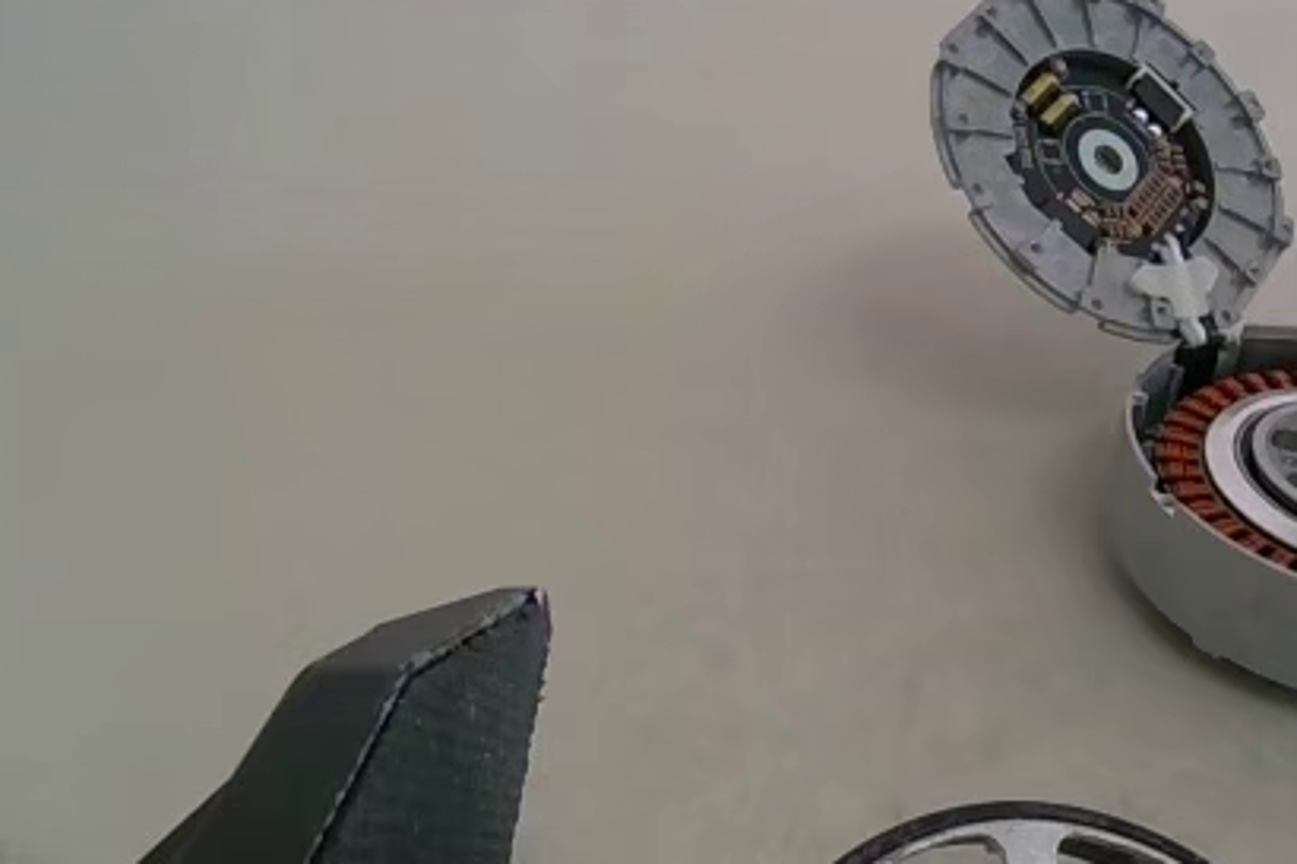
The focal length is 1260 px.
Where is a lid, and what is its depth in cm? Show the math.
Location: (1115, 169)
Endpoints: (968, 15), (1247, 295)
Size in pixels = sqrt((1247 - 968)^2 + (295 - 15)^2) = 395 px
True size ≈ 8.3 cm
Depth = focal length * true size / size in pixels = 1260 * 8.3 / 395 = 26.5 cm
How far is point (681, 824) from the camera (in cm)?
20.0
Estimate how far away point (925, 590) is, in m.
0.248
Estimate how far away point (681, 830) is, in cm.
19.9
